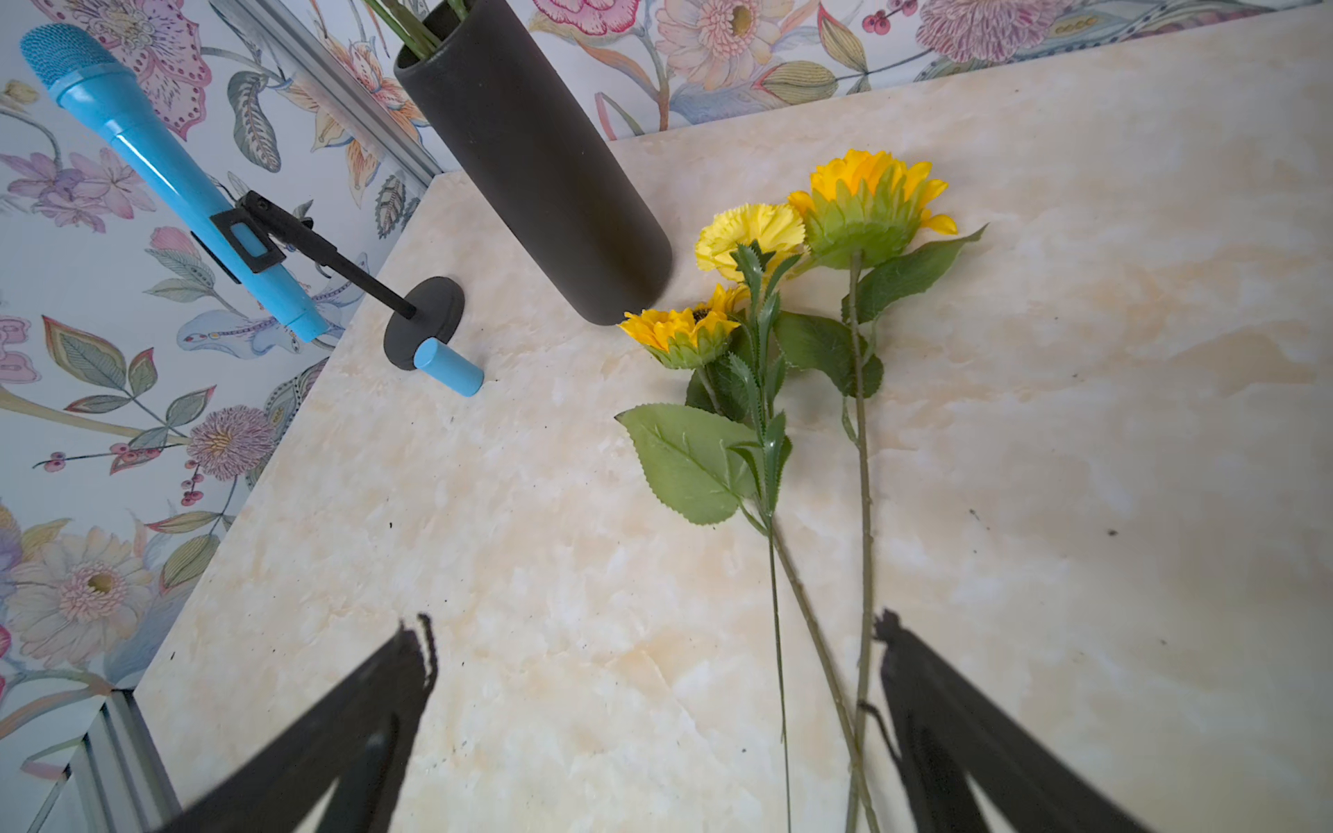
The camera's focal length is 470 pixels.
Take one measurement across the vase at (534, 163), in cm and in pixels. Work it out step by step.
Real span: about 8.1 cm
Edges: (486, 198), (592, 123)
Apparent span = sqrt((592 - 486)^2 + (198 - 123)^2) = 130 px
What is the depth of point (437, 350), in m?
0.413
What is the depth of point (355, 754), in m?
0.075
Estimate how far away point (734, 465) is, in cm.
28.0
